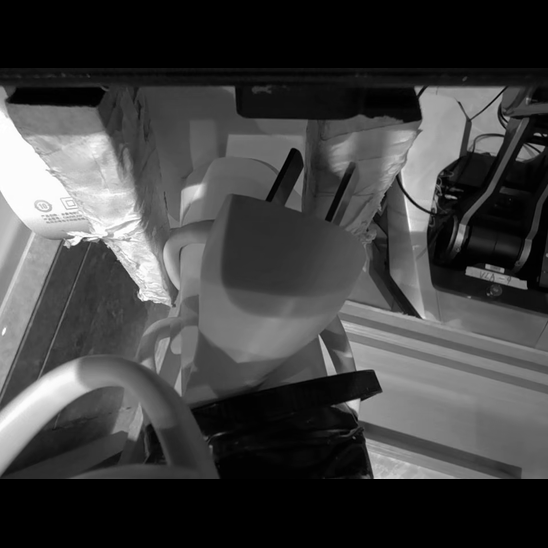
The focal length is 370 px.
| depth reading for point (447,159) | 86.9 cm |
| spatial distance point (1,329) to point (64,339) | 9.5 cm |
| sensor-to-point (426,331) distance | 58.4 cm |
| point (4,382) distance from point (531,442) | 86.8 cm |
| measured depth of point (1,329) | 46.9 cm |
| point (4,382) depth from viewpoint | 45.8 cm |
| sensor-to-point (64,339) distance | 55.3 cm |
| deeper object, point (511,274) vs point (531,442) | Point (511,274) |
